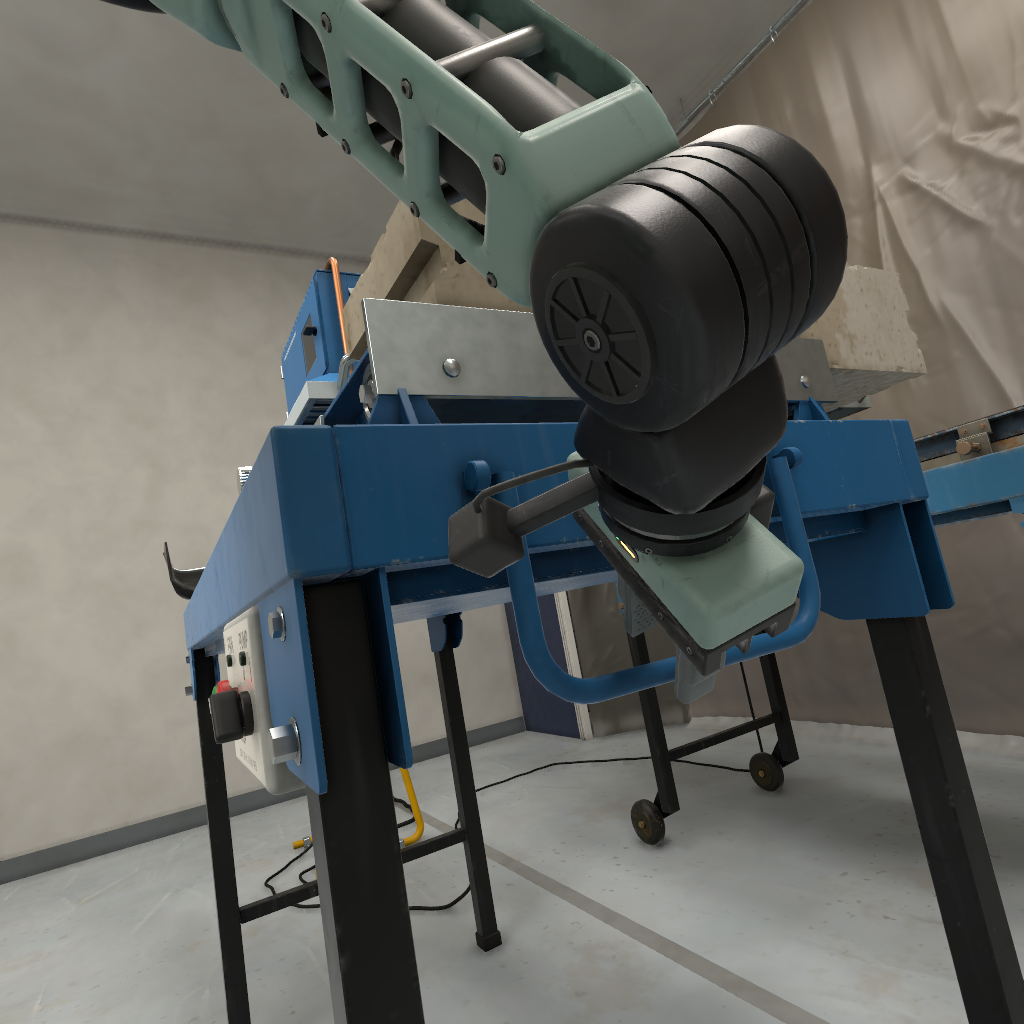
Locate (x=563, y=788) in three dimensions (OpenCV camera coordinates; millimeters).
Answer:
(210, 1126, 2601)

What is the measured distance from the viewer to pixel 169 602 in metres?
3.182

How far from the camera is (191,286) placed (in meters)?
3.565

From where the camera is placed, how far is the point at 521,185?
0.622ft

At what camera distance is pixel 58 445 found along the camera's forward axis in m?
3.100

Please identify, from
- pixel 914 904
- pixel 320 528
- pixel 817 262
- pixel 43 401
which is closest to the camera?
pixel 817 262

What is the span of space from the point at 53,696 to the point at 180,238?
248.3cm

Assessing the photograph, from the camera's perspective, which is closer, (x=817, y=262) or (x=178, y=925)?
(x=817, y=262)

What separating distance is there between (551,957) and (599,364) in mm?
1555

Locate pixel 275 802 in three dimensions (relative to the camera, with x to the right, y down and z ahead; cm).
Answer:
(-118.6, 145.7, 320.4)

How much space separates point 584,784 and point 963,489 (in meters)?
1.961

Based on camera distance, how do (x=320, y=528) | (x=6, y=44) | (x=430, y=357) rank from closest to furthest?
(x=320, y=528) < (x=430, y=357) < (x=6, y=44)

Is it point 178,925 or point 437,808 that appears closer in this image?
point 178,925

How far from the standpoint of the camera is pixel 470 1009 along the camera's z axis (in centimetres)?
124.9

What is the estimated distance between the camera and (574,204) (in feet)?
0.591

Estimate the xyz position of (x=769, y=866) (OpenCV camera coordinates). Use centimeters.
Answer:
(65.2, 89.7, 161.7)

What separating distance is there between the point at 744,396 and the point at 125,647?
3.494m

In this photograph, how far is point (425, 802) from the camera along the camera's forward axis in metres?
2.756

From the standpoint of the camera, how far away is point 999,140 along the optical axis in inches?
81.59

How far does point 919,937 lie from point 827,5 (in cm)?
314.2

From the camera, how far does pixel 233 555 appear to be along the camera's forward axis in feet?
1.632

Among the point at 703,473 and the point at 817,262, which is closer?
the point at 817,262

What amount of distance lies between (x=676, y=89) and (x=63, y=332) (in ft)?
10.785
